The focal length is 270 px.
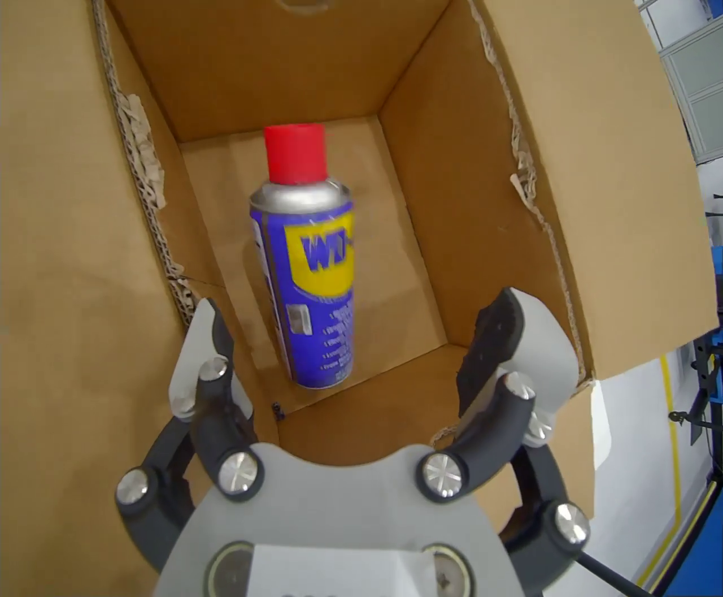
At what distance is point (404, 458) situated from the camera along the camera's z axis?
0.201ft

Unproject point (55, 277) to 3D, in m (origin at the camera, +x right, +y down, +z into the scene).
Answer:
(-0.108, -0.004, 0.093)

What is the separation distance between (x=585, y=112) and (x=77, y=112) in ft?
0.96

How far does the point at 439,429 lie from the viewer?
18.4cm

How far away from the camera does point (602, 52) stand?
171 millimetres

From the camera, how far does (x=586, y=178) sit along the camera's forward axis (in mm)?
180

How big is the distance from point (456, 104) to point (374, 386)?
27.4cm

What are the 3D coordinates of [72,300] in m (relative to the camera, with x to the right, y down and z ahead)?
(-0.103, 0.004, 0.094)

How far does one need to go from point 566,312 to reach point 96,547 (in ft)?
0.95

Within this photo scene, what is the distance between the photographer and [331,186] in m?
0.17

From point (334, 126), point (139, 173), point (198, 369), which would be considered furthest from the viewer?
point (334, 126)

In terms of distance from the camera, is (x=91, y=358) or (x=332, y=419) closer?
(x=91, y=358)

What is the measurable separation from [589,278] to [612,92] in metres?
0.14

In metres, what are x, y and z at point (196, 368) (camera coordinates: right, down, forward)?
(-0.050, 0.026, 0.086)

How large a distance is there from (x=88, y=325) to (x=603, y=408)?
664 millimetres

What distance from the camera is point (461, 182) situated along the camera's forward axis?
24.9 cm

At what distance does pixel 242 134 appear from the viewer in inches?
10.54

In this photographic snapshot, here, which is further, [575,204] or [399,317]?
[399,317]

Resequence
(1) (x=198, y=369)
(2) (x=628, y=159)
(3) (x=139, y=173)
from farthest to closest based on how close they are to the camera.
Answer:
1. (2) (x=628, y=159)
2. (3) (x=139, y=173)
3. (1) (x=198, y=369)

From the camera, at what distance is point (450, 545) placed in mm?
48

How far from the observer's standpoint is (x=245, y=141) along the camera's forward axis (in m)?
0.27

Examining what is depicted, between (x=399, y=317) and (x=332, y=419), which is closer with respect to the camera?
(x=332, y=419)

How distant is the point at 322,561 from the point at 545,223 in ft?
0.75
